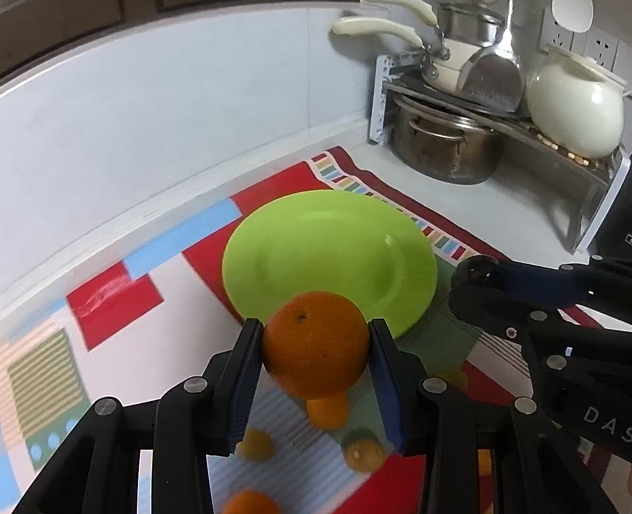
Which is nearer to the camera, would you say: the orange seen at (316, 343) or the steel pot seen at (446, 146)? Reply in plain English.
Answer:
The orange, by the look of it.
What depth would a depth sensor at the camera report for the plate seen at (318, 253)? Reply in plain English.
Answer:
34.2 centimeters.
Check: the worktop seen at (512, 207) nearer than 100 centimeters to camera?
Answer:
yes
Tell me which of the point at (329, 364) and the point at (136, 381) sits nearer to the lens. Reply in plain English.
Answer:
Closer: the point at (329, 364)
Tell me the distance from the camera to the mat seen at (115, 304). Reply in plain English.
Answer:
Roughly 28.7 centimeters from the viewpoint.
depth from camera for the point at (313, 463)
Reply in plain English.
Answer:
I'd estimate 19.9 centimeters.
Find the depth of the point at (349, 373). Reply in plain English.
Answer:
It's 9.8 centimeters away.
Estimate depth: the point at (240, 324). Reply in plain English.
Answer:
It's 28.5 centimeters away.
